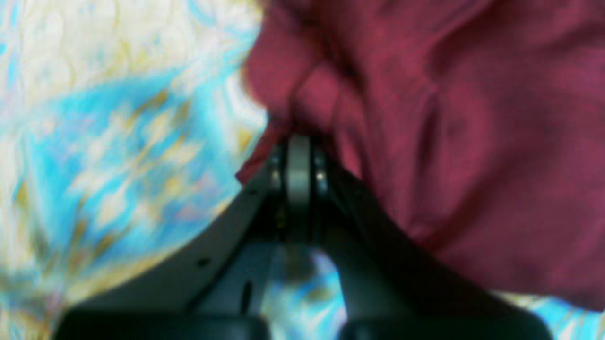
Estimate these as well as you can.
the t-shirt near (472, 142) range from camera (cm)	12.6
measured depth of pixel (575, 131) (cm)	12.8
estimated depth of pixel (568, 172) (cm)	12.5
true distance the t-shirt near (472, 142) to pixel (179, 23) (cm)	15.0
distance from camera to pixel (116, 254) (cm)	11.4
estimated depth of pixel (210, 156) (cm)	11.9
